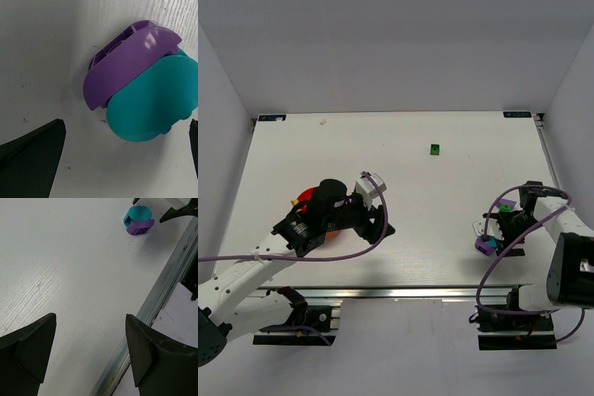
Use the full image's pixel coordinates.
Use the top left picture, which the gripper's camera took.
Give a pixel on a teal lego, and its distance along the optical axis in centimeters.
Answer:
[157,96], 12.9 centimeters

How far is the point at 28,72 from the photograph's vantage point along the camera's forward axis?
16.2cm

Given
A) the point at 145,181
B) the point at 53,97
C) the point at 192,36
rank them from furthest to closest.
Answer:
1. the point at 145,181
2. the point at 53,97
3. the point at 192,36

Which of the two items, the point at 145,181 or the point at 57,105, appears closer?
the point at 57,105

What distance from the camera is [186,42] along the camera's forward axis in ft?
0.481

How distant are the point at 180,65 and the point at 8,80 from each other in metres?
0.112

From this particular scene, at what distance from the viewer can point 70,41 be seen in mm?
152

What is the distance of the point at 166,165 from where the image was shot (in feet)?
0.617

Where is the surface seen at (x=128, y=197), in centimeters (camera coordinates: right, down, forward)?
(2.6, 8.6, 20.3)

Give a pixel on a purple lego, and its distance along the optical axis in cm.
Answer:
(123, 63), 12.2 cm

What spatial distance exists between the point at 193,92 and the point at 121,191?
0.117m

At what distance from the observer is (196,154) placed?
0.410 feet

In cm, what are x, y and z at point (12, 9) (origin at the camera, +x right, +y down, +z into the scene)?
(-5.0, -5.3, 14.6)

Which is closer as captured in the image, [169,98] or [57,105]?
[169,98]

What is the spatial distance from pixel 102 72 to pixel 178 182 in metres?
0.129

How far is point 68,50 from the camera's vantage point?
15.4 cm

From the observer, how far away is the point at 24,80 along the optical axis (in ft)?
0.539

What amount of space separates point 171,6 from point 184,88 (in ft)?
0.173

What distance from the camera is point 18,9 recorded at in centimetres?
14.6
